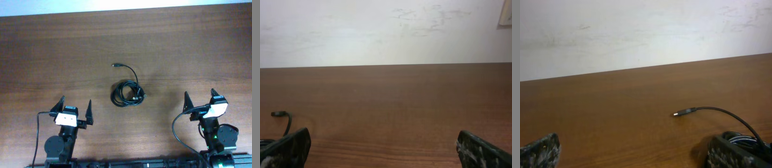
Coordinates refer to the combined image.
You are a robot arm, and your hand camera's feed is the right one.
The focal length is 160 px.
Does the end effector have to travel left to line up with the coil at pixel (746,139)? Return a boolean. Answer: False
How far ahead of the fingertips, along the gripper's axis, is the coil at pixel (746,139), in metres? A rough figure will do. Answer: Roughly 0.13 metres ahead of the tips.
